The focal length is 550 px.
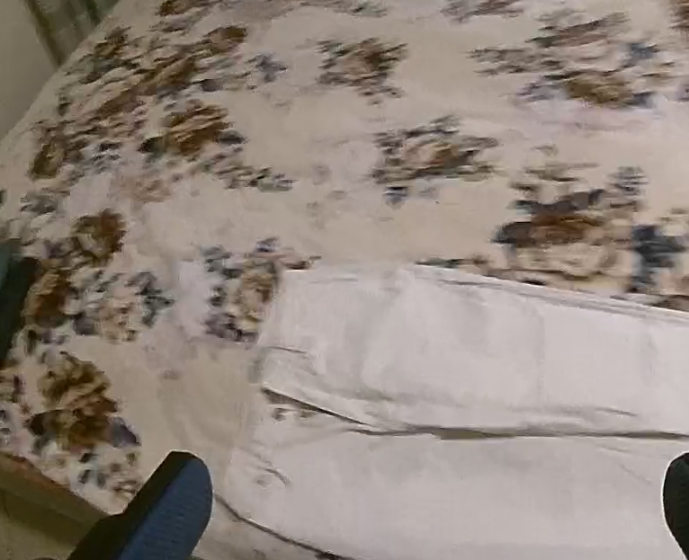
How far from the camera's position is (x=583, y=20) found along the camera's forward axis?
109.3 cm

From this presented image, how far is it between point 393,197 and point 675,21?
902 millimetres

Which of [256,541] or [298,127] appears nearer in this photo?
[256,541]

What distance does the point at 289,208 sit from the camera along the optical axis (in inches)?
34.20

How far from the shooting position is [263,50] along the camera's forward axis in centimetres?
115.8

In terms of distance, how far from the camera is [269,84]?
3.516ft

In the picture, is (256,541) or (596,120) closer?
(256,541)

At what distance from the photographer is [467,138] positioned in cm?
90.3

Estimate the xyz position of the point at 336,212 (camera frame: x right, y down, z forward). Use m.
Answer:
(-0.013, -0.104, 0.852)

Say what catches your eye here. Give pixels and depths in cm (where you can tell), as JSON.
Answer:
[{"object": "white pants", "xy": [548, 404]}, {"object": "bed", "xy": [341, 152], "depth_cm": 92.5}]

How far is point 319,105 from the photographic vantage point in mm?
1007

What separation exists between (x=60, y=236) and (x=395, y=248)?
0.627 meters

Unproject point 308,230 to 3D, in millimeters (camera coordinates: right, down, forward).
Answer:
(-55, -75, 839)

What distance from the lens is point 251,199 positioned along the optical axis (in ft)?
2.927

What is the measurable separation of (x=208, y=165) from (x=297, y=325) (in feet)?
1.273

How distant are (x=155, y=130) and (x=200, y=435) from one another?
660 millimetres

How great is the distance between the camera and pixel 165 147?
3.335ft
